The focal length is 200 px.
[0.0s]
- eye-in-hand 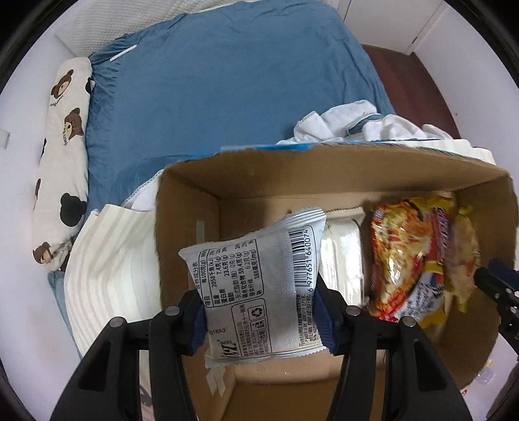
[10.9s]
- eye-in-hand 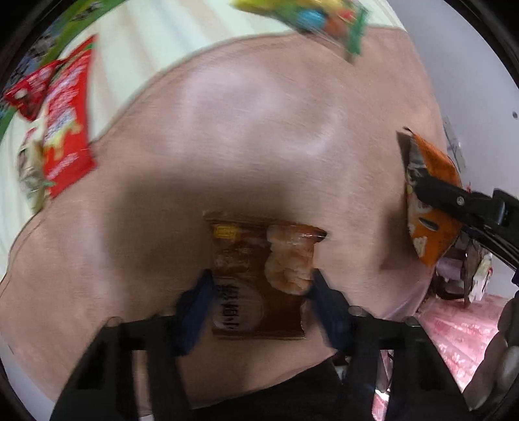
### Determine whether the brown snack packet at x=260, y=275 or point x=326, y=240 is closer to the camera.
the brown snack packet at x=260, y=275

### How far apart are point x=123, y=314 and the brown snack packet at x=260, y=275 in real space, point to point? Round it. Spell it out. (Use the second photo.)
eleven centimetres

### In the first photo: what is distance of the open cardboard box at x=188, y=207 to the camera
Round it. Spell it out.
thirteen centimetres

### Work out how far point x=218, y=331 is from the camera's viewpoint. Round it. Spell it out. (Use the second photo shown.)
ten centimetres

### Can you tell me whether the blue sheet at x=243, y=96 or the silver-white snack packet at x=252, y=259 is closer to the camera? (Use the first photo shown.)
the silver-white snack packet

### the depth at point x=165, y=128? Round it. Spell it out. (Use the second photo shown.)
nine centimetres

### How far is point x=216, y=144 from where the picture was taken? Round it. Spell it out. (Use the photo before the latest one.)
fifty-three centimetres

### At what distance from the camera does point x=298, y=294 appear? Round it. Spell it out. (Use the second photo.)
ten centimetres

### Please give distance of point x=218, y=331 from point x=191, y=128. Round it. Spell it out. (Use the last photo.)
twelve centimetres

